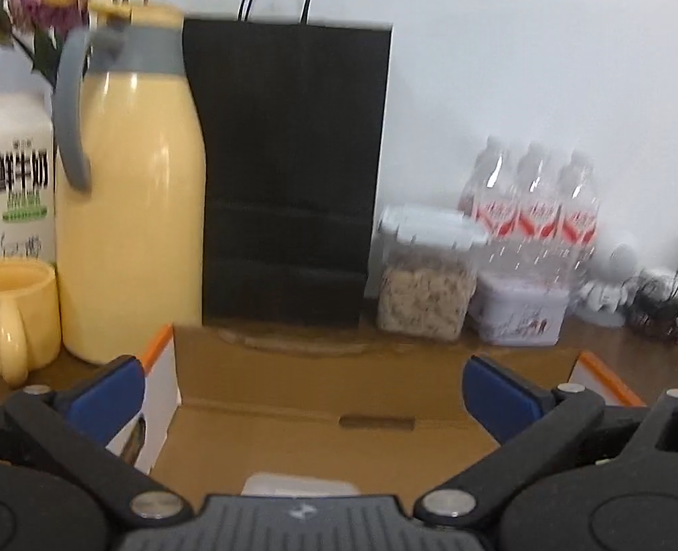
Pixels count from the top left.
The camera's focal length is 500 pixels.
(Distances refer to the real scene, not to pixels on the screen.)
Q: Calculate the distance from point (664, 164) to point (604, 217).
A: 138 millimetres
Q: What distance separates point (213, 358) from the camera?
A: 356 millimetres
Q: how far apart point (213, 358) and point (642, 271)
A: 628 millimetres
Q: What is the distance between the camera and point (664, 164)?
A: 635 millimetres
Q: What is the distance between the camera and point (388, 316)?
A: 548 millimetres
